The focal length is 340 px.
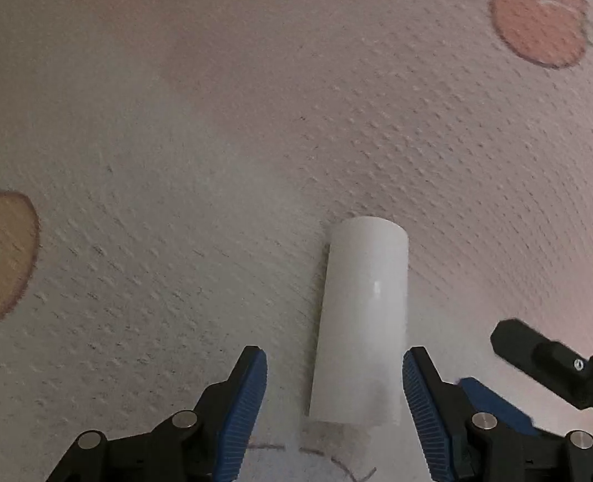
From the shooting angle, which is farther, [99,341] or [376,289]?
[376,289]

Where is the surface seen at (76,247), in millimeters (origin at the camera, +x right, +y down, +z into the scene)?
(-92, 1, 121)

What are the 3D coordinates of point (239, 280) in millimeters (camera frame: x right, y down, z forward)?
(-27, 18, 160)

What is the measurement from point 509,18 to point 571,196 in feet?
0.420

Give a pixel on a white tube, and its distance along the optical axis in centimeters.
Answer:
(362, 322), 14.3 centimeters

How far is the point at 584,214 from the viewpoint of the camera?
0.593 feet

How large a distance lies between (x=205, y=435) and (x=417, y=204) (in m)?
0.178

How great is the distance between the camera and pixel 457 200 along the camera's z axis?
0.646 feet

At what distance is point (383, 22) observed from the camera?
0.492ft

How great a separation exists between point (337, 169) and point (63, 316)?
162mm

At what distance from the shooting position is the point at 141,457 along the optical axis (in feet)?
0.212

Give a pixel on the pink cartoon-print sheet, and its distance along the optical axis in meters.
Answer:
(402, 92), 0.170 meters

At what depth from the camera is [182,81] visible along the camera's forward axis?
17.6 centimetres

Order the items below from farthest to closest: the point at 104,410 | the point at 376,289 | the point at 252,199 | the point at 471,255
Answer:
1. the point at 471,255
2. the point at 252,199
3. the point at 376,289
4. the point at 104,410

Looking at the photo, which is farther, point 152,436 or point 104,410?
point 104,410

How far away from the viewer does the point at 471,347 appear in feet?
0.775

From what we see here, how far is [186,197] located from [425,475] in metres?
0.221

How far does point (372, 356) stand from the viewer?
0.451 feet

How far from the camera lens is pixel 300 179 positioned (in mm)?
201
